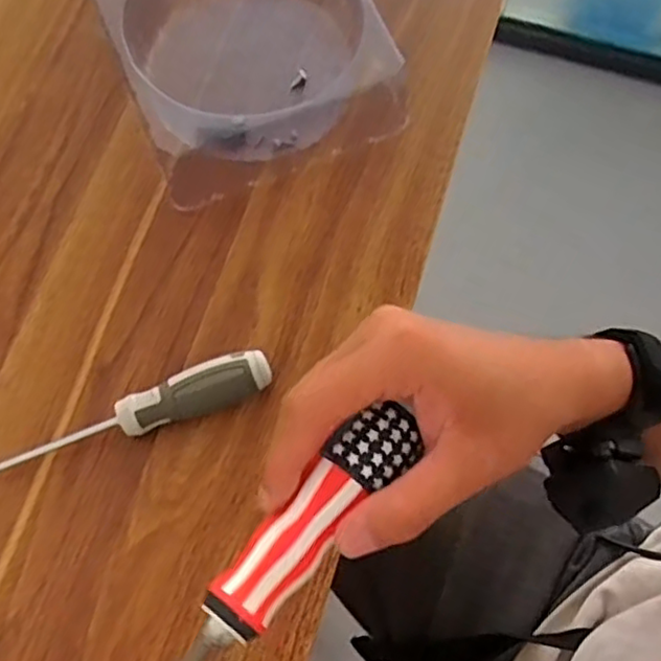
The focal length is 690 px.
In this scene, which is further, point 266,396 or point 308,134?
point 308,134

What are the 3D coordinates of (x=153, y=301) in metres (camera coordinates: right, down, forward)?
(-0.109, -0.016, 0.430)

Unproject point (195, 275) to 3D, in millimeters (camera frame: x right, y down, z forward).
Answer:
(-84, -33, 439)

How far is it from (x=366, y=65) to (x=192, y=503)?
31.3cm

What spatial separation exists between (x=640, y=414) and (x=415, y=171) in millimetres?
230

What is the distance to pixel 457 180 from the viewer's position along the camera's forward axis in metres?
1.661

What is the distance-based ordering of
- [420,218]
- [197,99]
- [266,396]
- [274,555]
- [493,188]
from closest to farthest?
[274,555], [266,396], [420,218], [197,99], [493,188]

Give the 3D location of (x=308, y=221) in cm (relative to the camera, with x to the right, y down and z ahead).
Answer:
(-1.4, -6.8, 44.8)

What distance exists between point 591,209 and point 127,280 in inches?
56.33

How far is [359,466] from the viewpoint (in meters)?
0.246

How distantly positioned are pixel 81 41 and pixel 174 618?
393mm

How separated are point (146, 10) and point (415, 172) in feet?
0.676

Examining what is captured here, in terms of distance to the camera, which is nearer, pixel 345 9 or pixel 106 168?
pixel 106 168

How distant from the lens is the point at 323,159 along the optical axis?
1.529ft

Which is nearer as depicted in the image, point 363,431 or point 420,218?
point 363,431

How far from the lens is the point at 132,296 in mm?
431

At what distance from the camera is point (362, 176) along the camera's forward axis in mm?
466

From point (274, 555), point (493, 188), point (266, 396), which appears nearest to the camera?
point (274, 555)

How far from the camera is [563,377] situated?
274mm

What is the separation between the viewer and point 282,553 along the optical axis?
23.5 cm

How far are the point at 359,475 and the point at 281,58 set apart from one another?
356 millimetres

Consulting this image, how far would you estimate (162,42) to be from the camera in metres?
0.506

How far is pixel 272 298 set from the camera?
0.433 m
